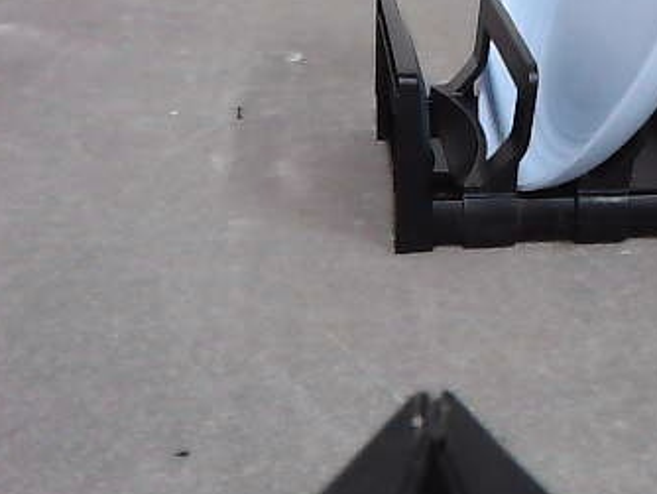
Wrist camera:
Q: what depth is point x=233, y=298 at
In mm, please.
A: About 359 millimeters.
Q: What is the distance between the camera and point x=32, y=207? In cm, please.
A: I'd say 42.0 centimeters.
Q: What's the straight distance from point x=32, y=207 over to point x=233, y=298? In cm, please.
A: Estimated: 11.8 centimeters.
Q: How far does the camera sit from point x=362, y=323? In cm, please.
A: Its depth is about 34.2 centimeters.
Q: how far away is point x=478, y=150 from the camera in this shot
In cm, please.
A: It's about 40.9 centimeters away.
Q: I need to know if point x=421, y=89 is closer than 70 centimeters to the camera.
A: yes
